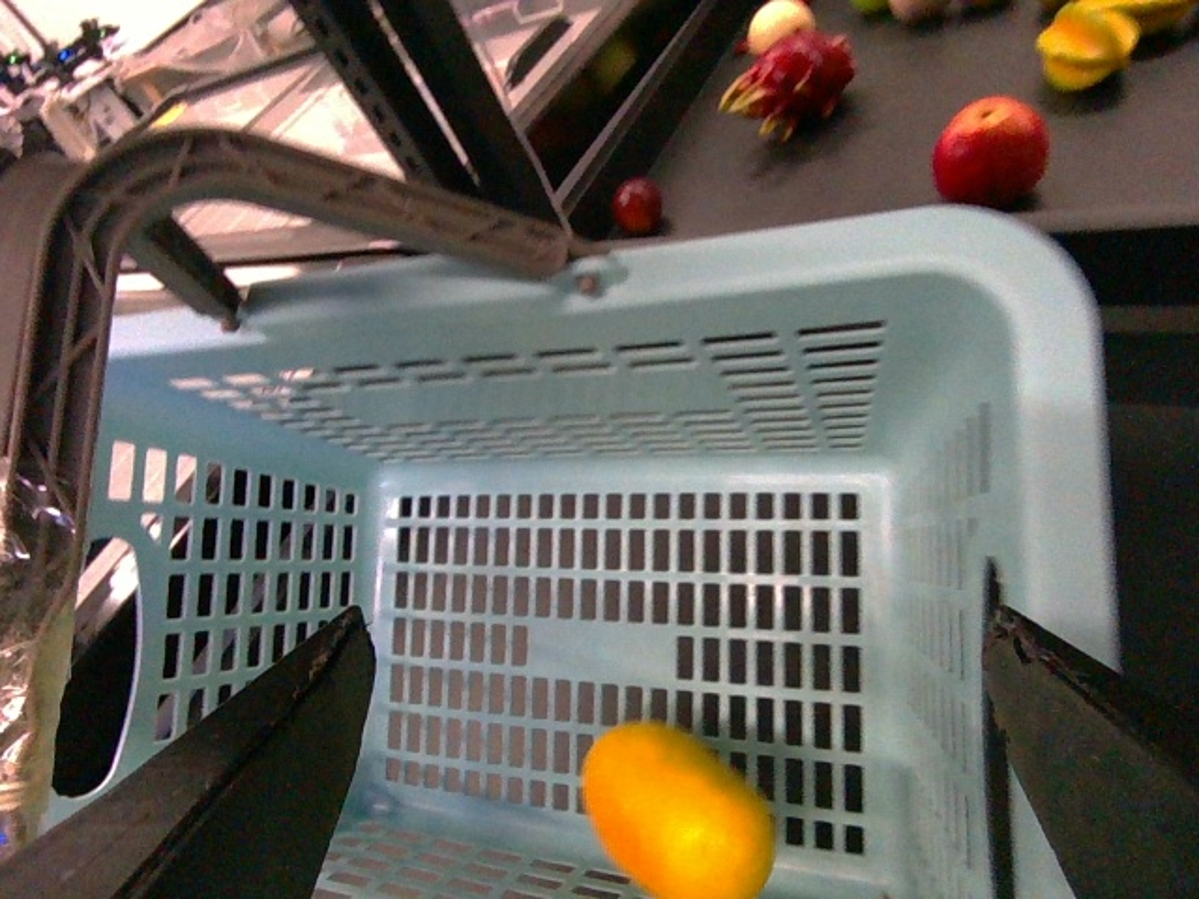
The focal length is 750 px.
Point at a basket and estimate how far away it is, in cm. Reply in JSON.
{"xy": [993, 302], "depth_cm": 18.2}
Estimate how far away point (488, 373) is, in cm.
28.2
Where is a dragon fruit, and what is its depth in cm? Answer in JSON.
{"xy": [797, 79], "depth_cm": 84.4}
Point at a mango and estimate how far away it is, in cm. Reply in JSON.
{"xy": [679, 815], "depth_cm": 33.0}
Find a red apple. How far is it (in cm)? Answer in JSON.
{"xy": [991, 148], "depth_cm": 64.1}
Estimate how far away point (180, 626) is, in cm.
34.0
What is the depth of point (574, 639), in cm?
41.2
